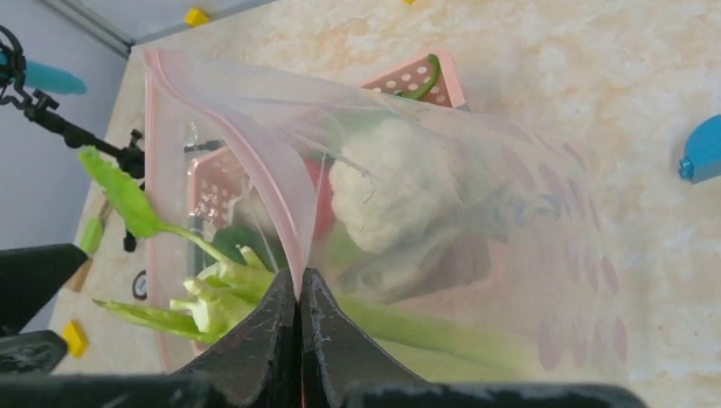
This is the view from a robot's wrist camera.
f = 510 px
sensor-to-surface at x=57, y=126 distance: 54.8 cm
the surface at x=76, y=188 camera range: 81.6 cm
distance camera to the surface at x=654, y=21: 44.5 cm
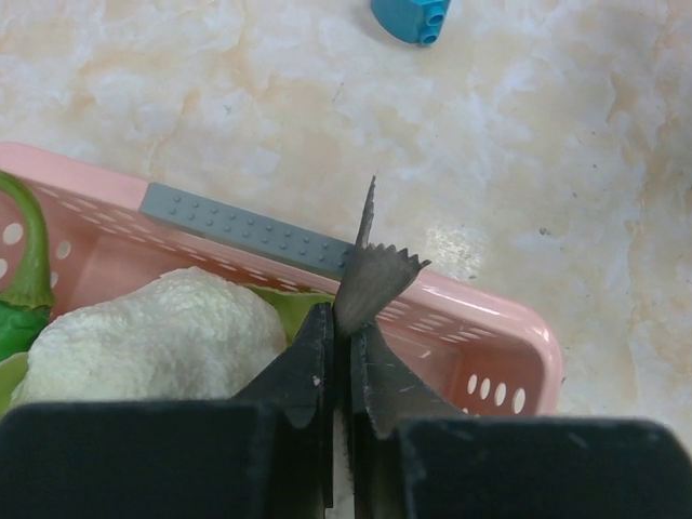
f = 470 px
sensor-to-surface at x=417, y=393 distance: 8.3 cm
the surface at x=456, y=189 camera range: 24.0 cm
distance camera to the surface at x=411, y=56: 25.1 cm
